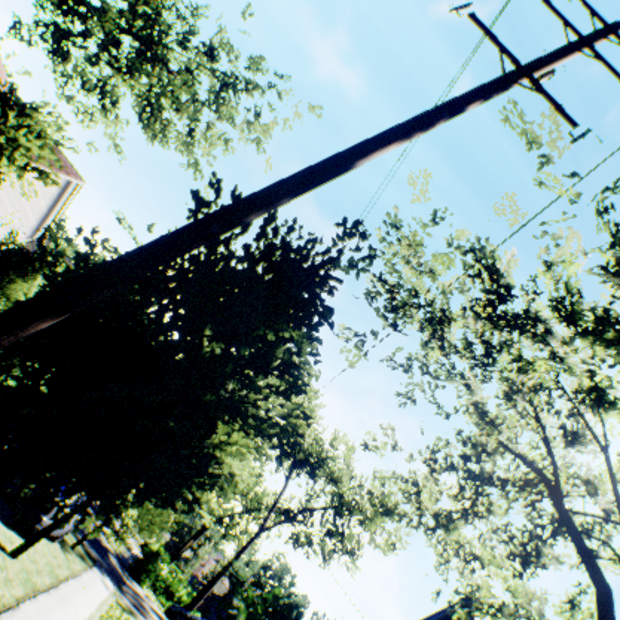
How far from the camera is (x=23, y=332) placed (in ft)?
10.7

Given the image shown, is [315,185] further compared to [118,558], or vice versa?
[118,558]

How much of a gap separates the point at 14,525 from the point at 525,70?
1484 centimetres

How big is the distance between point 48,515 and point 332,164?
40.4 ft

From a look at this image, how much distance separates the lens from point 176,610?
2654cm

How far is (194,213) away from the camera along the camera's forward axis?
19.6ft

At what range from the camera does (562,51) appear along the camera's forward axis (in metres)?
6.68

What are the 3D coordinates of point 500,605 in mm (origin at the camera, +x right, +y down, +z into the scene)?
(3930, 6098, 9352)

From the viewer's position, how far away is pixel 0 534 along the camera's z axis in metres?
10.8

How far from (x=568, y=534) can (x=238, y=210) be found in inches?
382

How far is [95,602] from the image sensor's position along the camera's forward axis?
49.2ft

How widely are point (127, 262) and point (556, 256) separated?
7249 millimetres

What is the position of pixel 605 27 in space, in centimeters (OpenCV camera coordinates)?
(459, -435, 733)

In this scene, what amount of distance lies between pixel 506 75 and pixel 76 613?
590 inches

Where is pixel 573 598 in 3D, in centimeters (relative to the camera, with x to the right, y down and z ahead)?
(477, 523, 817)

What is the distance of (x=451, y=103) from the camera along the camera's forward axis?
18.0 feet

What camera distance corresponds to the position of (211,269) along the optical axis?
5970 mm

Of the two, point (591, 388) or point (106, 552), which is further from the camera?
point (106, 552)

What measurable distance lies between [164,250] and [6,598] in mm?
8645

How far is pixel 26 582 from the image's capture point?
1020 cm

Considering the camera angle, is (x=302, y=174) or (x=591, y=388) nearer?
(x=302, y=174)

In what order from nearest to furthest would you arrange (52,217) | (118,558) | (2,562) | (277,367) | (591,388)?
(277,367)
(591,388)
(2,562)
(118,558)
(52,217)

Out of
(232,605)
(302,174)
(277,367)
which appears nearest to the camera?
(302,174)
